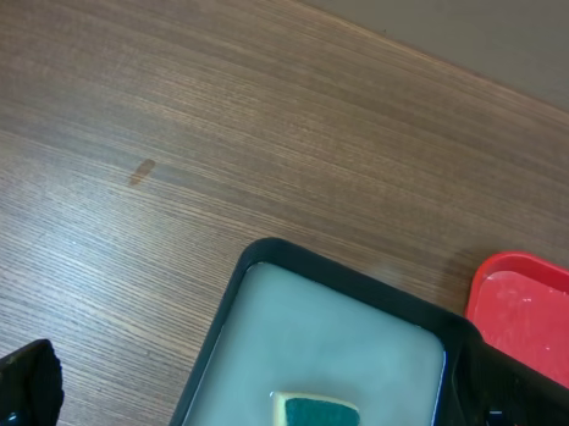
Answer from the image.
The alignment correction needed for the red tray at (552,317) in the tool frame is 25 centimetres right and 15 centimetres down.
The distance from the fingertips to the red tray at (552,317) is 35 centimetres.
